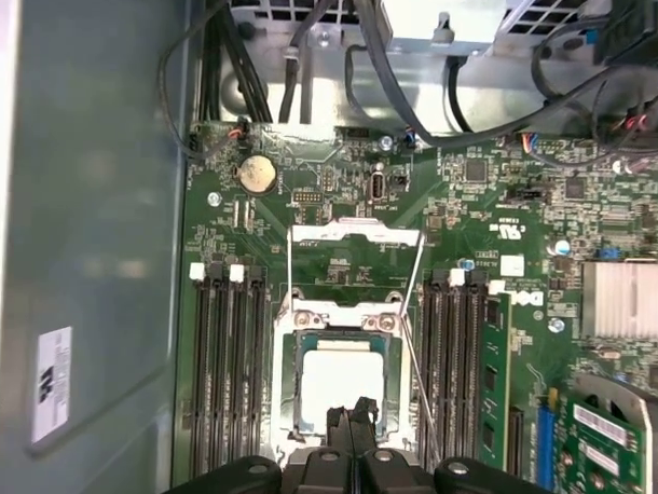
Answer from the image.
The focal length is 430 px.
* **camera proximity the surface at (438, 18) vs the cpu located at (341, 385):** surface at (438, 18)
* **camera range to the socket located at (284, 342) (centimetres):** 23.5
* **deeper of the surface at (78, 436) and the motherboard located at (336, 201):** motherboard located at (336, 201)
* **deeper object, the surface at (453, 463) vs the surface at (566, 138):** surface at (566, 138)
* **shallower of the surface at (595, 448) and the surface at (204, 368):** surface at (595, 448)
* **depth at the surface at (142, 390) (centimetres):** 19.3
